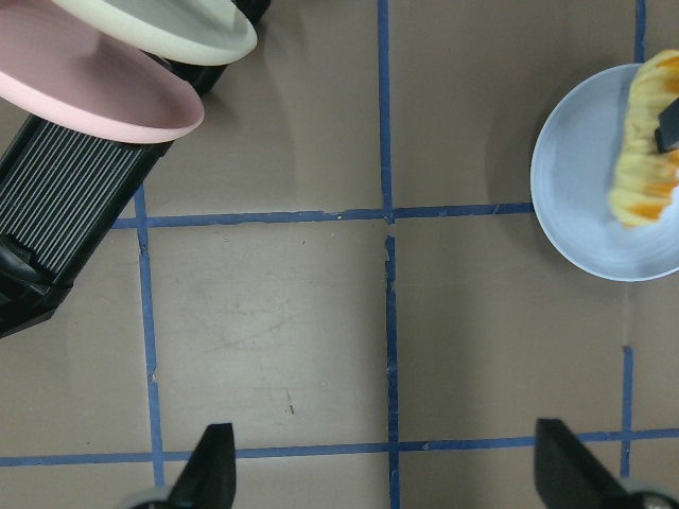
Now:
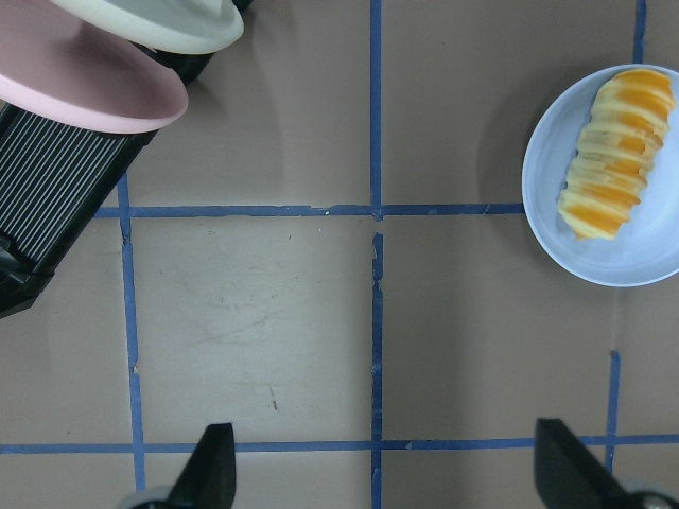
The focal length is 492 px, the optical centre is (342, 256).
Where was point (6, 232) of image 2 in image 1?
[26, 245]
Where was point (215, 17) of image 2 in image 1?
[228, 30]
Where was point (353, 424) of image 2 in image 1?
[369, 427]
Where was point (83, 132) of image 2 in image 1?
[102, 142]
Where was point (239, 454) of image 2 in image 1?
[256, 459]
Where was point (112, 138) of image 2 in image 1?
[130, 149]
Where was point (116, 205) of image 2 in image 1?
[133, 215]
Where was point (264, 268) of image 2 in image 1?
[279, 274]
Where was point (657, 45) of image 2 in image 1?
[658, 44]
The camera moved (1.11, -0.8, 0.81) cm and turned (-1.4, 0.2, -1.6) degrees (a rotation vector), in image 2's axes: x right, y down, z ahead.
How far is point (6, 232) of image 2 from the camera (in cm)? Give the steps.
Same point in image 1: (26, 245)
Lens distortion: small
With the camera's turn undone = (26, 245) rotated by (1.4, -0.2, 1.6) degrees = (24, 224)
Parallax in x = 24 - 6 = 18 px
Pixels from centre = 24 - 342 = -318 px
Depth = (focal length × move right - pixels from centre × move ahead) / parallax = (492 × 1.11 - (-318) × 0.81) / 18 = (546.12 - (-257.58)) / 18 = 803.7 / 18 = 44.7 cm
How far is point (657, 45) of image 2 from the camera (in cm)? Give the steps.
Same point in image 1: (658, 44)
Lens distortion: small
With the camera's turn undone = (658, 44) rotated by (1.4, -0.2, 1.6) degrees = (665, 39)
Parallax in x = 665 - 657 = 8 px, too small to triangulate
Depth ≈ 45.7 cm
